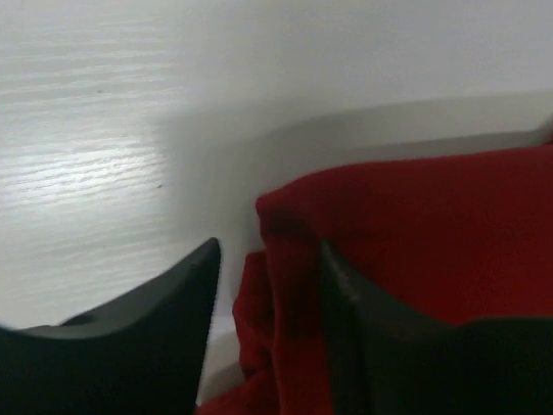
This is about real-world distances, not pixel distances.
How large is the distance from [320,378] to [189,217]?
0.274 feet

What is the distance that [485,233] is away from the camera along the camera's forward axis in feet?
0.470

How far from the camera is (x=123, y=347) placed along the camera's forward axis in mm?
65

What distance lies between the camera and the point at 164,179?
0.169m

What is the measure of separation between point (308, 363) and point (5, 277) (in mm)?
130

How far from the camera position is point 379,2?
16.4 cm

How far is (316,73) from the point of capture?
167 millimetres

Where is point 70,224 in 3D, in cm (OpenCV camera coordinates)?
(-8.6, 0.7, 16.7)

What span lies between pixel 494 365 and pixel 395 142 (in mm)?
155

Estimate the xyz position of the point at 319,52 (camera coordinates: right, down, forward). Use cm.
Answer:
(1.8, -6.5, 16.6)

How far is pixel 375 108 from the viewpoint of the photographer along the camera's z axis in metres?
0.174

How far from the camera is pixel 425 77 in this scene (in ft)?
0.572

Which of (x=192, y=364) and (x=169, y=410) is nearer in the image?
(x=169, y=410)

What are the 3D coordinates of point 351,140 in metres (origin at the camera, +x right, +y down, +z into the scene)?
(0.033, -0.030, 0.176)

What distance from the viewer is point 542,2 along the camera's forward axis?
0.571 feet

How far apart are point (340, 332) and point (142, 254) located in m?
0.105

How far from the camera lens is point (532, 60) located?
180mm

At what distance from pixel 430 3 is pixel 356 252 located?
0.113m

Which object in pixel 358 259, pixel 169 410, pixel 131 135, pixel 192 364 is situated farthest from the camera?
pixel 131 135

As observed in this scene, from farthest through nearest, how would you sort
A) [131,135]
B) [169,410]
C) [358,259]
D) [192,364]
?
[131,135]
[358,259]
[192,364]
[169,410]

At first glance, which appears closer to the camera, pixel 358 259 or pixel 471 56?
pixel 358 259

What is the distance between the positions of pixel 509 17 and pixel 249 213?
14.4 cm

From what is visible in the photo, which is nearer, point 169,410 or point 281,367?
point 169,410
